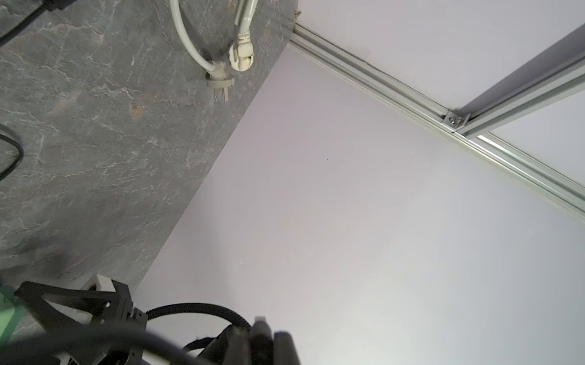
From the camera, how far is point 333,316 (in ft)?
2.05

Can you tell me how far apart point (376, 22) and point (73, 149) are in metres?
0.50

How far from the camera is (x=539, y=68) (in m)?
0.46

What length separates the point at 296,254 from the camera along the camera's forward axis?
631 millimetres

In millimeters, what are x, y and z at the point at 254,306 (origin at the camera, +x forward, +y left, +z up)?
(618, 83, -244)

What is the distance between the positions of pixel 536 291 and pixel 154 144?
0.74 metres

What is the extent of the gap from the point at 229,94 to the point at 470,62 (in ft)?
1.26

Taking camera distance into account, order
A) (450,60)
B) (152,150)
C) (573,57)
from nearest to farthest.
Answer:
(152,150) → (573,57) → (450,60)

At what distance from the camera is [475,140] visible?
64.3 centimetres

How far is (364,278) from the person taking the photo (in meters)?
0.63

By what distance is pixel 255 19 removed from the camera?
391 mm

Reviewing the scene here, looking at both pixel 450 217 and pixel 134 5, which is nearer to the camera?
pixel 134 5

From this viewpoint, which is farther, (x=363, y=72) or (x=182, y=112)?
(x=363, y=72)

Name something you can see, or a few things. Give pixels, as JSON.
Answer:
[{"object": "cable", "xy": [32, 348]}]

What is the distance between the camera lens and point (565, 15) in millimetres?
386

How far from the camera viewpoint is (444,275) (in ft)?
2.11

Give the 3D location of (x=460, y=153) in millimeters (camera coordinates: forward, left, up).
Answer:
(665, -339, 57)

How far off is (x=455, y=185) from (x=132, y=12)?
65.0cm
